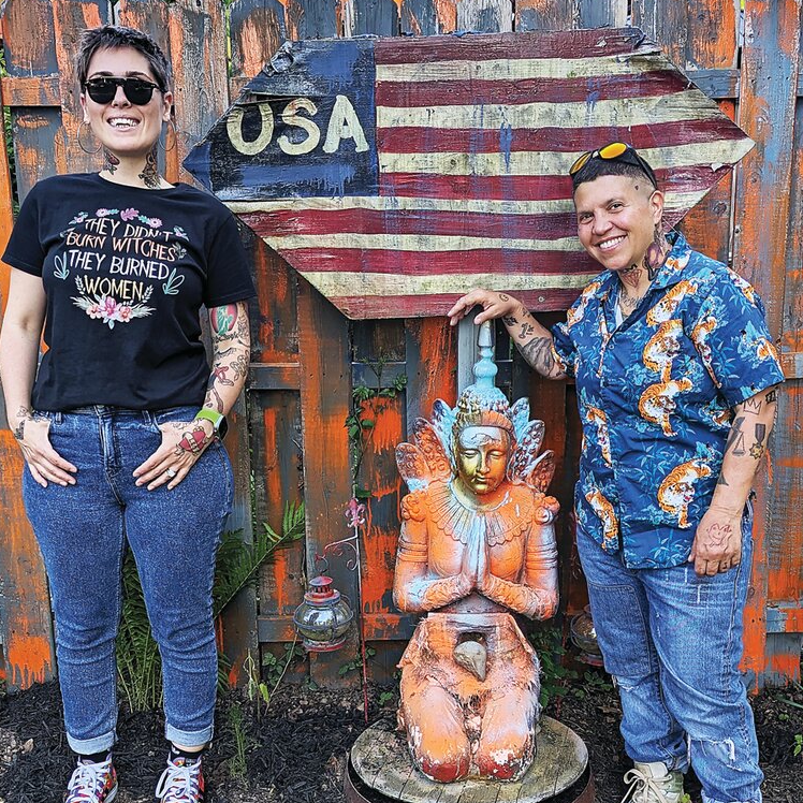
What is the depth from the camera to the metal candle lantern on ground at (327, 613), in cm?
299.8
